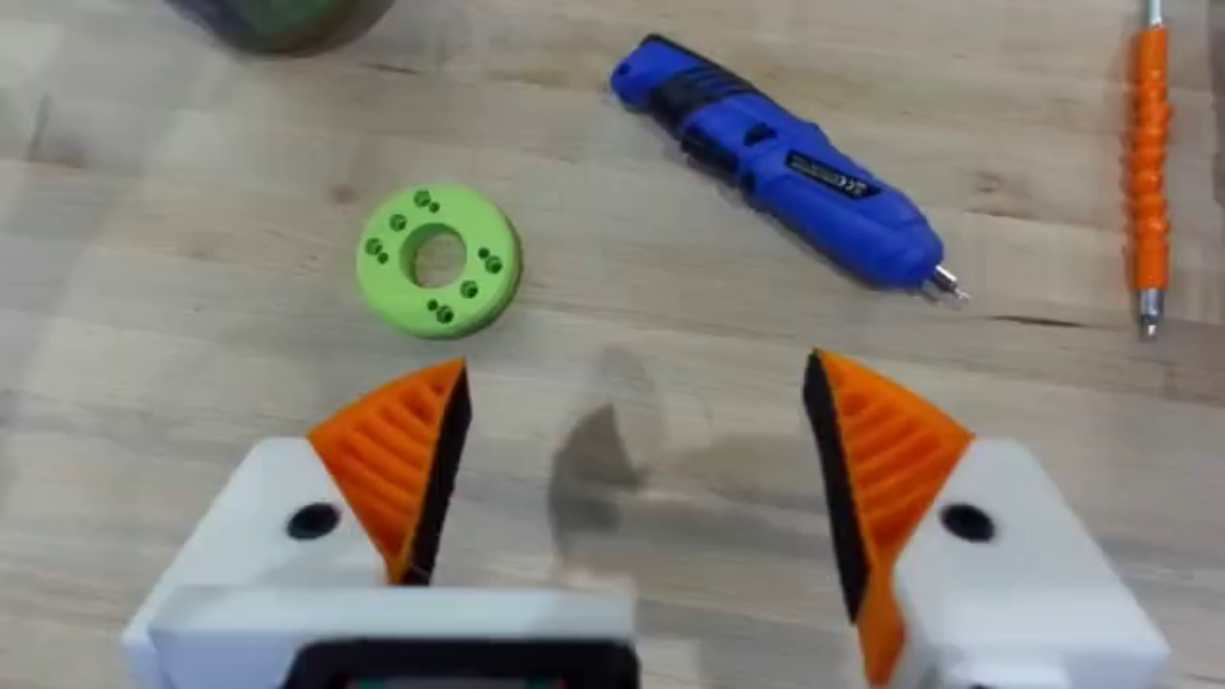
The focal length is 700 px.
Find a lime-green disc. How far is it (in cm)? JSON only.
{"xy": [452, 309], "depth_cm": 38.4}
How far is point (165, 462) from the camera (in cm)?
39.7
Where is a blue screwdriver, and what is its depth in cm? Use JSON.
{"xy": [747, 140], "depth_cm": 37.8}
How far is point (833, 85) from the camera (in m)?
0.418
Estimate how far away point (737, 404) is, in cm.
38.9
